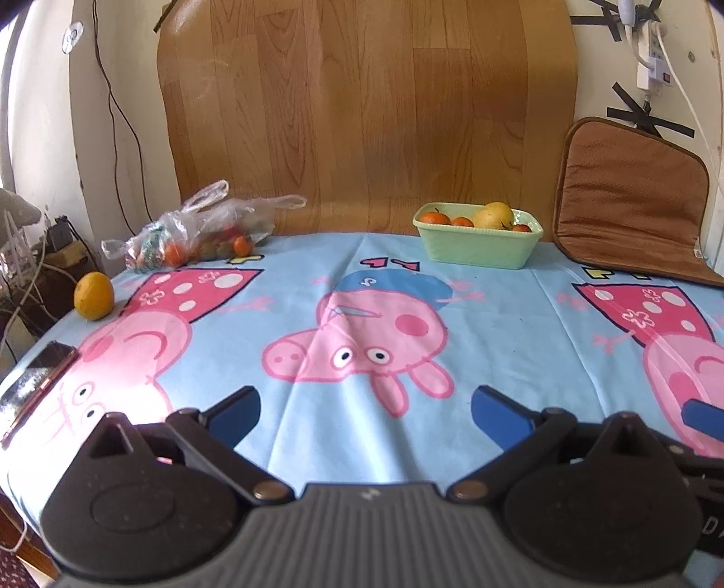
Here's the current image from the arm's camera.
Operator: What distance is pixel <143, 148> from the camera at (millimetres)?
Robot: 558
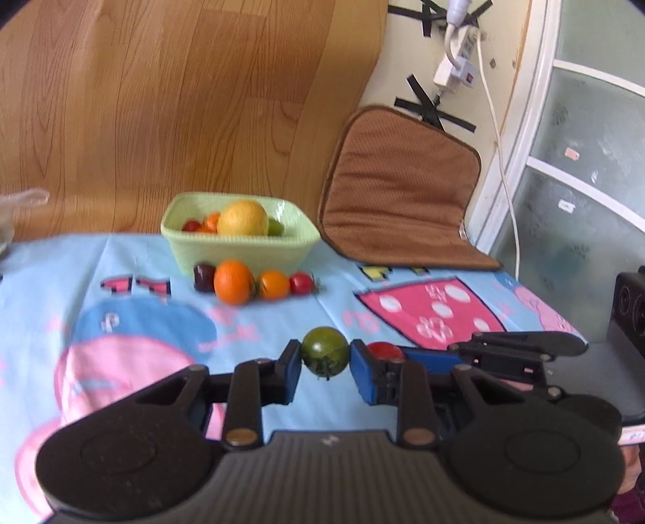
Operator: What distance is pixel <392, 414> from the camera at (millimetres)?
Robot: 201
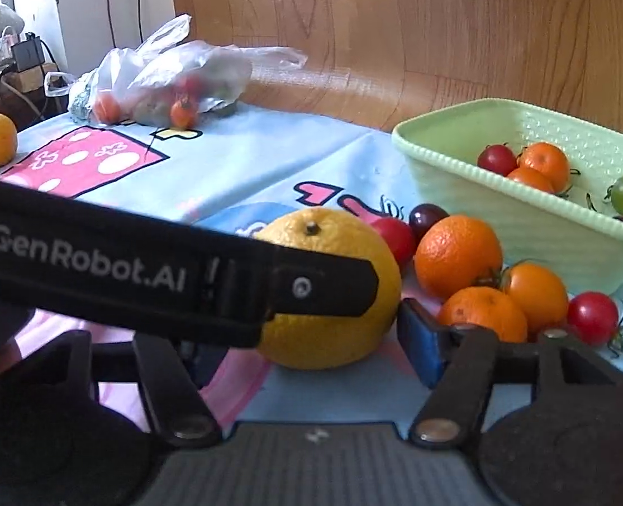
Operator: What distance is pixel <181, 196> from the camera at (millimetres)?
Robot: 285
